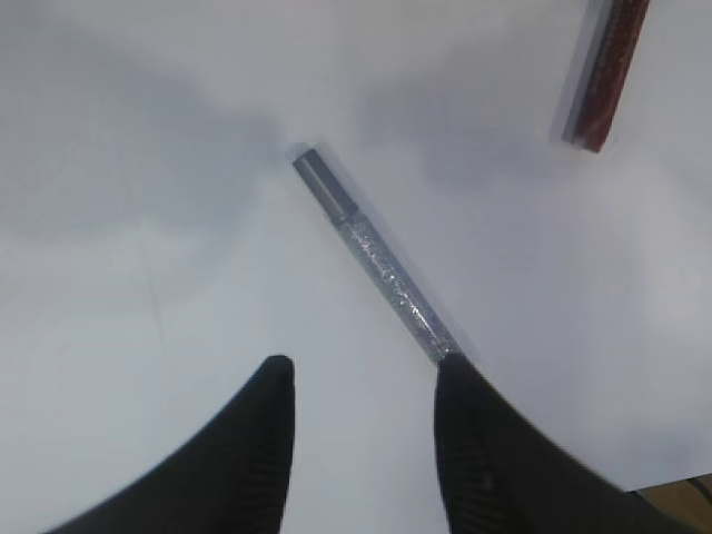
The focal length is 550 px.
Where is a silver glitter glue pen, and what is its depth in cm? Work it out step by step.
Position in the image: (362, 238)
Edge pixels: (362, 267), (388, 249)
Apparent span = sqrt((388 - 362)^2 + (267 - 249)^2) = 32 px
Physical span ≈ 1.4 cm
Distance from the camera = focal length * physical span / apparent span = 550 * 1.4 / 32 = 24.1 cm
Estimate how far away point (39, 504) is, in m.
0.242
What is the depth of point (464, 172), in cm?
25.1
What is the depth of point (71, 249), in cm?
22.7
